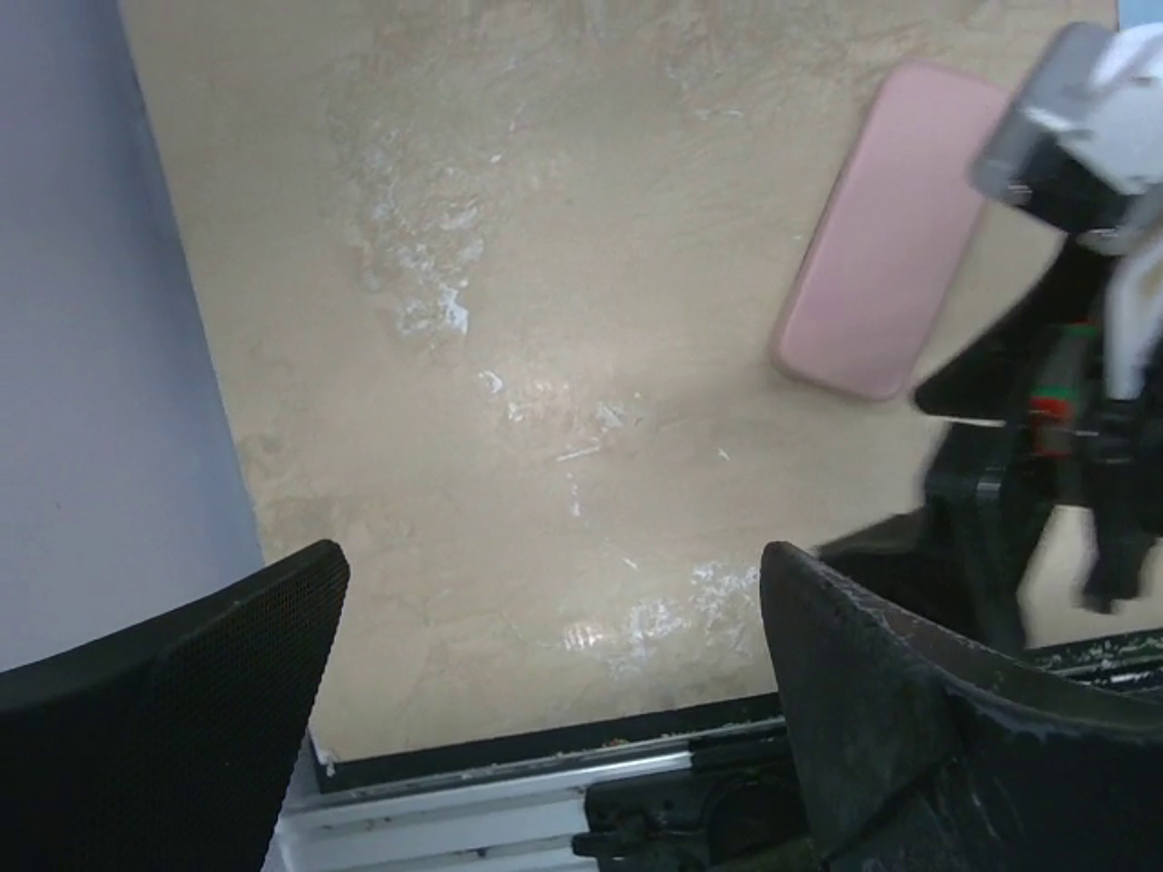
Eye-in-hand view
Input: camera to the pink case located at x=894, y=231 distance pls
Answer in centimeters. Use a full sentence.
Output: The pink case located at x=894, y=231 appears at a camera distance of 34.9 centimeters.
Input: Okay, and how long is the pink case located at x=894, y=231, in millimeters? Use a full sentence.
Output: The physical length of the pink case located at x=894, y=231 comes to roughly 163 millimeters.
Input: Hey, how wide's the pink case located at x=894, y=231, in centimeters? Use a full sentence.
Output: The estimated width of the pink case located at x=894, y=231 is 7.0 centimeters.
